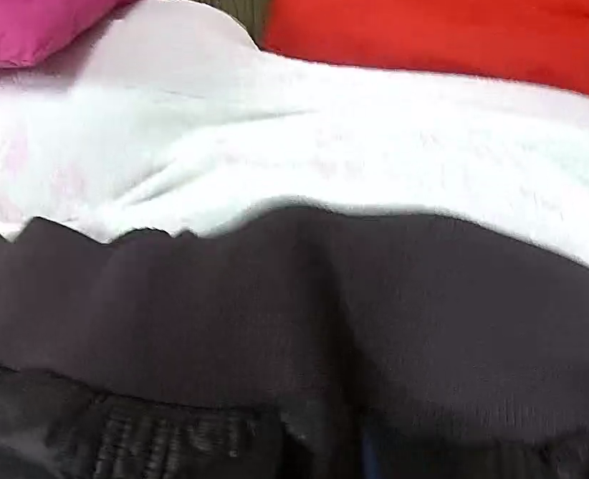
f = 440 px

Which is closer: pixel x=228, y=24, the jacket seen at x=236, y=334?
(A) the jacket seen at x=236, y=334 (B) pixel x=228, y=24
A
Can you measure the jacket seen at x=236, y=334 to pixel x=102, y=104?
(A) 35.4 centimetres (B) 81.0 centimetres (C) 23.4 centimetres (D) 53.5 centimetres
C
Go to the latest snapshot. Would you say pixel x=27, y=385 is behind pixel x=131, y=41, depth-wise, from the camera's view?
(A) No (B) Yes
A
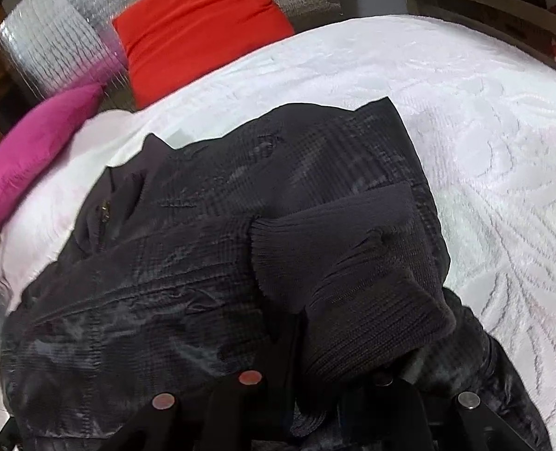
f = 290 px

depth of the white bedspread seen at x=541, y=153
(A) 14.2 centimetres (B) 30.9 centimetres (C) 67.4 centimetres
A
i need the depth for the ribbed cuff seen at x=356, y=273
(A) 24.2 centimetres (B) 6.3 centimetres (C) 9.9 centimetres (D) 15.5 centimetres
C
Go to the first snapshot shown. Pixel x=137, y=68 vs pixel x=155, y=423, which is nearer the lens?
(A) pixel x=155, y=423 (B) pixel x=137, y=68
A
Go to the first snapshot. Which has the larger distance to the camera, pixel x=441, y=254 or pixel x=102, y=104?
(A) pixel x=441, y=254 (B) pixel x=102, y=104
B
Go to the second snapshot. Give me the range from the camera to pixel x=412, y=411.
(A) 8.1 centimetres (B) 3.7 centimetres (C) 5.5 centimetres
C
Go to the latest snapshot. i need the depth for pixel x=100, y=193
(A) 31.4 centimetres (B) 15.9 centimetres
A
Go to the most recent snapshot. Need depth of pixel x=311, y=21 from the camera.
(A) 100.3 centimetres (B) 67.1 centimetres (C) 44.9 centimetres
B
